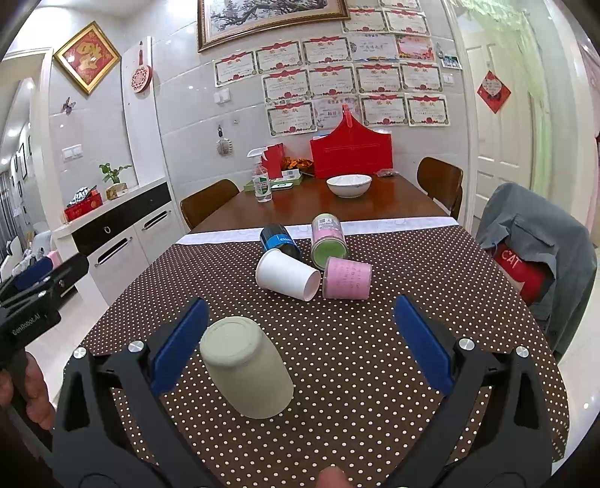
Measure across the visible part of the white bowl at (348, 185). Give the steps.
Actual span ~ 15.2 cm
Edge pixels: (328, 186), (369, 186)
Span in the image = 369 - 328 = 41 px
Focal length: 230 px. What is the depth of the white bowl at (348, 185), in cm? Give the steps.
Depth = focal length * actual span / span in the image = 230 * 15.2 / 41 = 85.3 cm
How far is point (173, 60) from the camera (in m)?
1.124
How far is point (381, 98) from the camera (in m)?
1.130
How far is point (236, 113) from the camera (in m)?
1.278
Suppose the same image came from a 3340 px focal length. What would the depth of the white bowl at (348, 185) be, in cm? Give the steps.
Depth = focal length * actual span / span in the image = 3340 * 15.2 / 41 = 1238.2 cm
